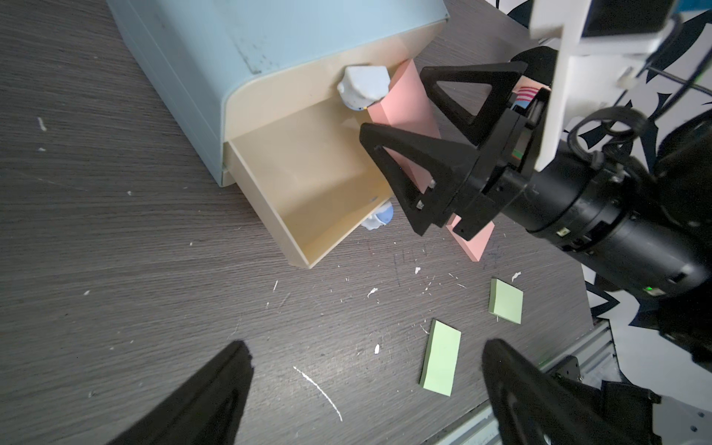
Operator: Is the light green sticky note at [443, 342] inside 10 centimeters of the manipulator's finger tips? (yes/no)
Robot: No
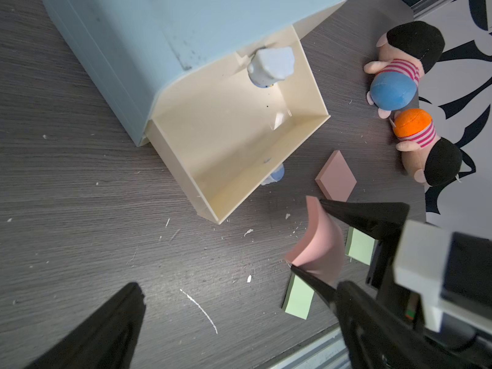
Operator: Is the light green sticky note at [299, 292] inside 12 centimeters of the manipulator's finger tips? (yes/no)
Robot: No
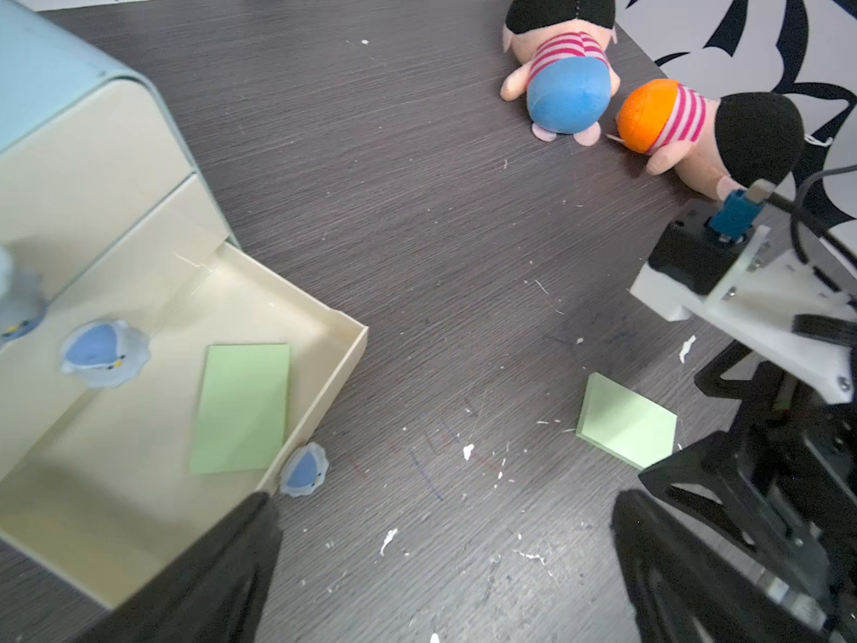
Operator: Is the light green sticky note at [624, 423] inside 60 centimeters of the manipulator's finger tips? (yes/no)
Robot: Yes
